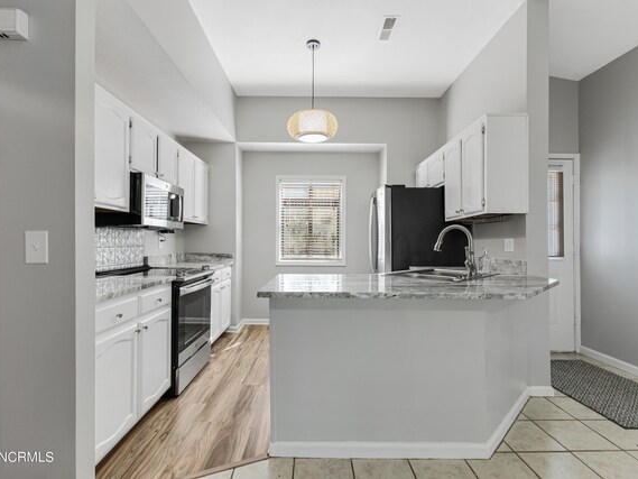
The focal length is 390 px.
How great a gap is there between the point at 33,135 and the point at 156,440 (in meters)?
1.73

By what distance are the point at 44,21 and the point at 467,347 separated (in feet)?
7.50

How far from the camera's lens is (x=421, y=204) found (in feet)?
12.4

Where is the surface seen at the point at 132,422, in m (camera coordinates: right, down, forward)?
(-1.05, 1.03, 2.18)

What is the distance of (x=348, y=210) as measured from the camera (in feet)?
17.9

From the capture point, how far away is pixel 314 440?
2.02 m

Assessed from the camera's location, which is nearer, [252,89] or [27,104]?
[27,104]

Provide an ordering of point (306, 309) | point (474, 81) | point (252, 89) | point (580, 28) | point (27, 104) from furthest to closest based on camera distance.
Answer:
point (252, 89)
point (474, 81)
point (580, 28)
point (306, 309)
point (27, 104)

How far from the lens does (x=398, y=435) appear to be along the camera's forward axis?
2022 mm

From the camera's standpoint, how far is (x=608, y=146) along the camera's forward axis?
12.2 ft

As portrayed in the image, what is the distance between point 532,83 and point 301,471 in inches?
120

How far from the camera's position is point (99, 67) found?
270cm

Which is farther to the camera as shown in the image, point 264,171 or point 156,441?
point 264,171

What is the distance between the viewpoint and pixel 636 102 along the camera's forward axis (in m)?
3.44

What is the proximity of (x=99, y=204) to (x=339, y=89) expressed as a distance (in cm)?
318

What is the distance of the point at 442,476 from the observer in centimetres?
187

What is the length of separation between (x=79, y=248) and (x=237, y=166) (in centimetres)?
370

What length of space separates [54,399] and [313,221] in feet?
14.0

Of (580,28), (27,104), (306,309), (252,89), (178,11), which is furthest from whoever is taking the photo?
(252,89)

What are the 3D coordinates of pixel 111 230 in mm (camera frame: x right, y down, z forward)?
(-1697, -74, 3144)

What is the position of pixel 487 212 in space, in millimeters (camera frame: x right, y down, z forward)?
(1234, -198, 2876)

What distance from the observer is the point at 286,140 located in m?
4.91

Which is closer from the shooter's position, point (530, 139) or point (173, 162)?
point (530, 139)
